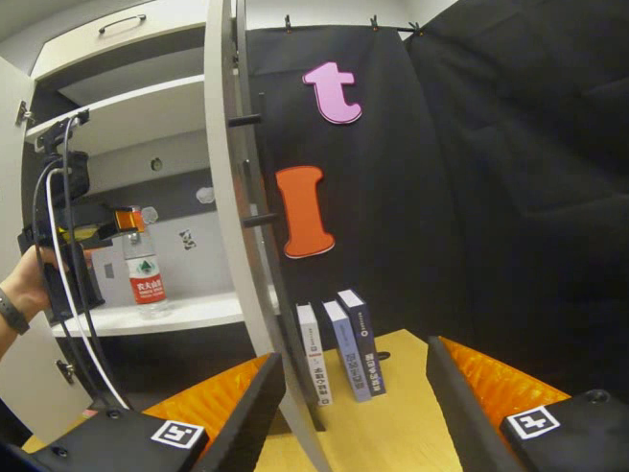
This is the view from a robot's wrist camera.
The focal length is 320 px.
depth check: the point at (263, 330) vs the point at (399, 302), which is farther The point at (399, 302).
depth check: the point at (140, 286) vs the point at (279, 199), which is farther The point at (279, 199).
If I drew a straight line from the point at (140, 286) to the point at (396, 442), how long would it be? 63.6 cm.
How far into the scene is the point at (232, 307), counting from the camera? 52.1 cm.
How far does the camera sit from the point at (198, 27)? 44.2 cm.
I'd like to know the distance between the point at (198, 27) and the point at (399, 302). 110.1 cm.
